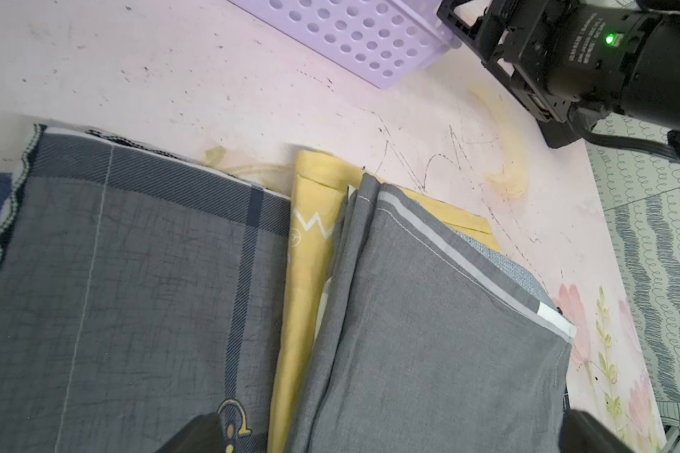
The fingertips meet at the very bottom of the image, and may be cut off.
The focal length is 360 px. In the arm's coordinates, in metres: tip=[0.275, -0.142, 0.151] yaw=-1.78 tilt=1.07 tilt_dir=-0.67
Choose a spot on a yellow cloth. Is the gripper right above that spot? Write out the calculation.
Yellow cloth: pixel (307, 252)
Where the gripper would land: (243, 422)
Gap right in the picture ≈ 0.017 m
Gap up in the picture ≈ 0.084 m
Picture right, in the arm's axes = (cos(yaw), sin(yaw)) = (cos(-1.78), sin(-1.78)) = (-0.208, -0.978)
Picture up, in the arm's axes = (-sin(yaw), cos(yaw)) = (0.978, -0.208)
Move = gap right × picture right + gap up × picture up = 0.017 × (-0.208, -0.978) + 0.084 × (0.978, -0.208) = (0.079, -0.034) m
New position = tip + move = (0.275, -0.142) + (0.079, -0.034) = (0.354, -0.176) m
Distance to move = √(0.079² + (-0.034)²) = 0.086 m
Lined up (within 0.02 m)? 0.086 ≥ 0.02, so no
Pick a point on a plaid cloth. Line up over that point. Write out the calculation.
Plaid cloth: pixel (107, 307)
Where the gripper would land: (243, 422)
Gap right in the picture ≈ -0.067 m
Gap up in the picture ≈ 0.042 m
Picture right, in the arm's axes = (cos(yaw), sin(yaw)) = (cos(-1.78), sin(-1.78)) = (-0.208, -0.978)
Picture up, in the arm's axes = (-sin(yaw), cos(yaw)) = (0.978, -0.208)
Move = gap right × picture right + gap up × picture up = -0.067 × (-0.208, -0.978) + 0.042 × (0.978, -0.208) = (0.055, 0.057) m
New position = tip + move = (0.275, -0.142) + (0.055, 0.057) = (0.330, -0.085) m
Distance to move = √(0.055² + 0.057²) = 0.079 m
Lined up already (within 0.02 m)? 0.079 ≥ 0.02, so no
